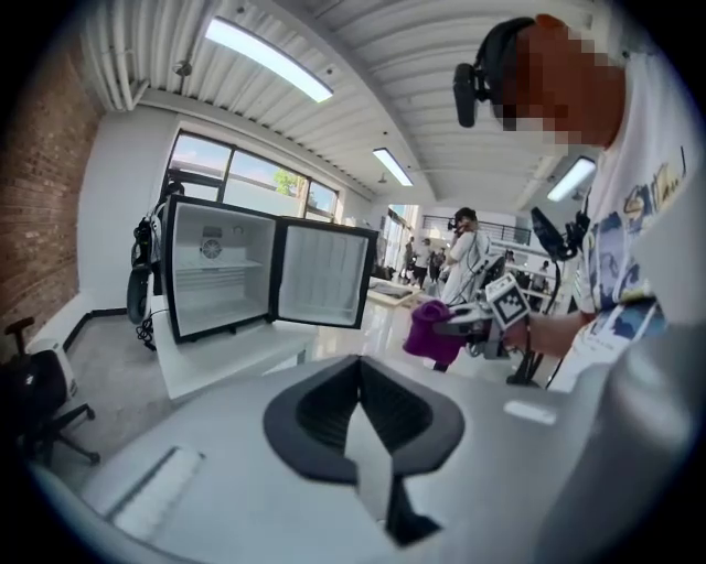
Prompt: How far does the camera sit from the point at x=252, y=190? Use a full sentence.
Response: The point at x=252, y=190 appears at a camera distance of 7.8 feet.

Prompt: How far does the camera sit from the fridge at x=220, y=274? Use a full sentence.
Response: The fridge at x=220, y=274 appears at a camera distance of 2.0 feet.

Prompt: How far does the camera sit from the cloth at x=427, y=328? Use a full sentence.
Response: The cloth at x=427, y=328 appears at a camera distance of 1.0 feet.

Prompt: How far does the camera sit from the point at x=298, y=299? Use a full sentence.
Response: The point at x=298, y=299 appears at a camera distance of 2.2 feet.

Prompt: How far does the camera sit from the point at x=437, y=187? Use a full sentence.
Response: The point at x=437, y=187 appears at a camera distance of 10.1 feet.

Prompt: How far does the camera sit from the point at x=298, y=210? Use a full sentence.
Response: The point at x=298, y=210 appears at a camera distance of 10.7 feet.

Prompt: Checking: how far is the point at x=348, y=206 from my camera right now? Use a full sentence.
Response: The point at x=348, y=206 is at a depth of 12.6 feet.

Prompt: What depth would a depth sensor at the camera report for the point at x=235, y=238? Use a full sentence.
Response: In camera coordinates, the point at x=235, y=238 has a depth of 2.1 feet.

